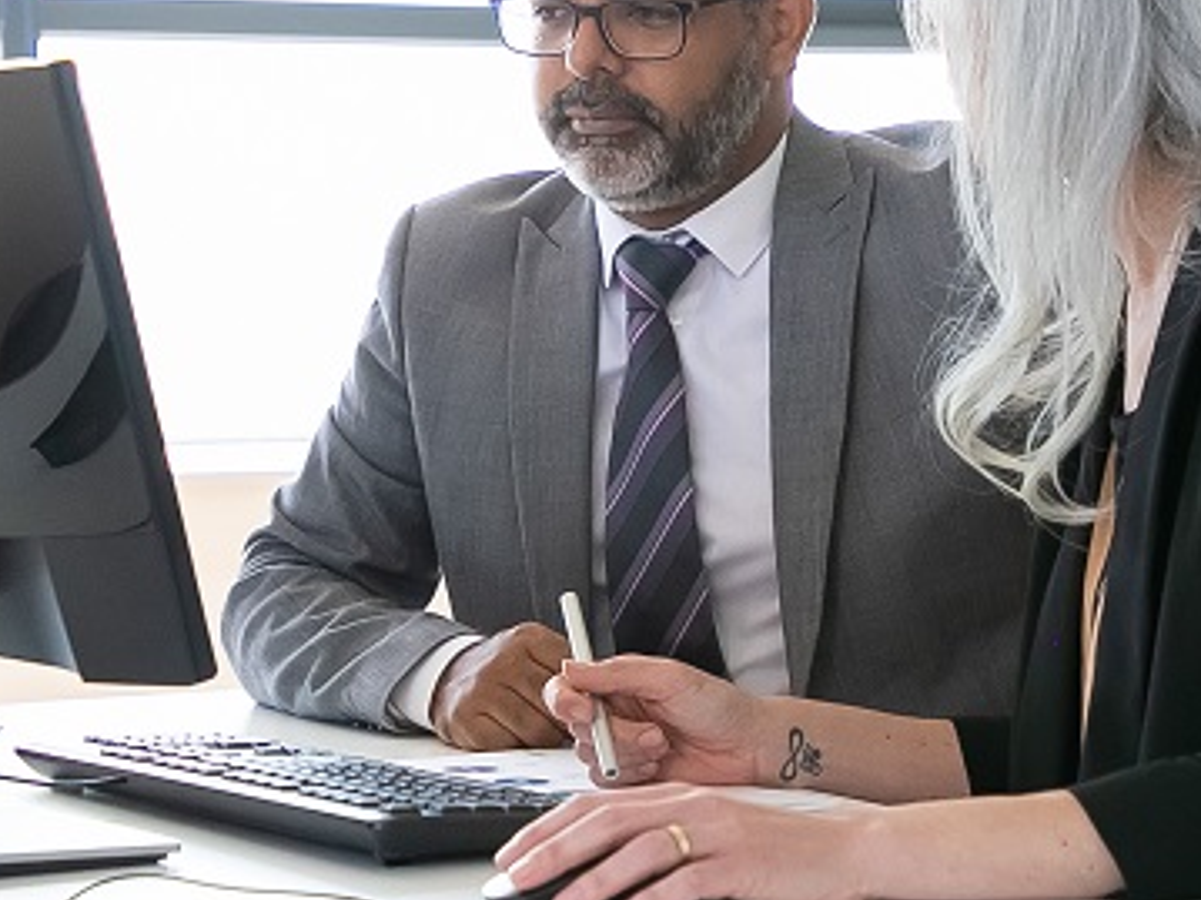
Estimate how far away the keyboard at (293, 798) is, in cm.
188.4
